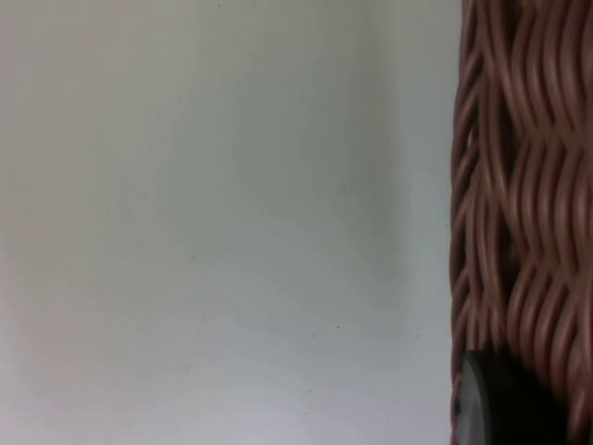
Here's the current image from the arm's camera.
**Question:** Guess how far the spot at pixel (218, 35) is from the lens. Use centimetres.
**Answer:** 30 centimetres.

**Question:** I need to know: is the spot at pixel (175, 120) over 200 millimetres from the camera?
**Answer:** Yes.

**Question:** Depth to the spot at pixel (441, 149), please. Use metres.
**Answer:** 0.36 metres.

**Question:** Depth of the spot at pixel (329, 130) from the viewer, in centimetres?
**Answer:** 33 centimetres.

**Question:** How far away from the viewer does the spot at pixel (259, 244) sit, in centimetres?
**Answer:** 31 centimetres.

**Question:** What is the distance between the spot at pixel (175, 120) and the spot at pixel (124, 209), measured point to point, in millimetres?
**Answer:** 53 millimetres.

